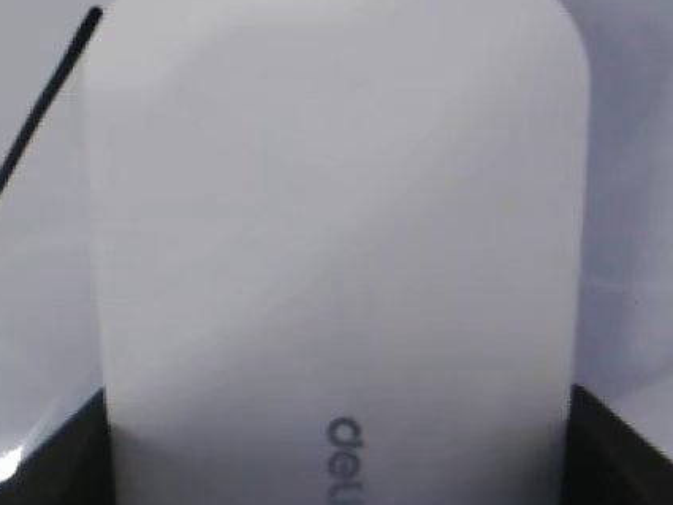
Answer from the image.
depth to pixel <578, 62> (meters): 0.093
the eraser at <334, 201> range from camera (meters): 0.095
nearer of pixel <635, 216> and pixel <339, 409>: pixel <339, 409>
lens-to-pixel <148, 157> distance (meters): 0.094
